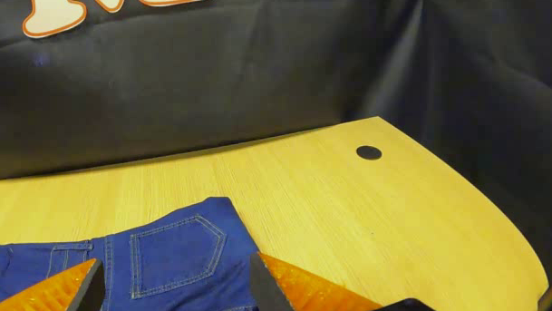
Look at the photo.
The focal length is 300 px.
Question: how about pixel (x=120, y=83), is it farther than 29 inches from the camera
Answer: no

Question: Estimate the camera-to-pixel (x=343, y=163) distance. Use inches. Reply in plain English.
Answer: In this image, the depth of pixel (x=343, y=163) is roughly 22.8 inches.

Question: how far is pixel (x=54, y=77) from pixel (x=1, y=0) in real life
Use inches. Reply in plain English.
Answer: The actual distance between pixel (x=1, y=0) and pixel (x=54, y=77) is close to 8.3 inches.

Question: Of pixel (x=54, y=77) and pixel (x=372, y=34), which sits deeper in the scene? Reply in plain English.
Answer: Of pixel (x=54, y=77) and pixel (x=372, y=34), the more remote from the camera is pixel (x=372, y=34).

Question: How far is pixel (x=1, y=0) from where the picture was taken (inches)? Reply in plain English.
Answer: From where the picture was taken, pixel (x=1, y=0) is about 10.0 inches away.

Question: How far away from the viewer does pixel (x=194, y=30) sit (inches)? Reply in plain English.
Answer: In this image, the depth of pixel (x=194, y=30) is roughly 17.7 inches.

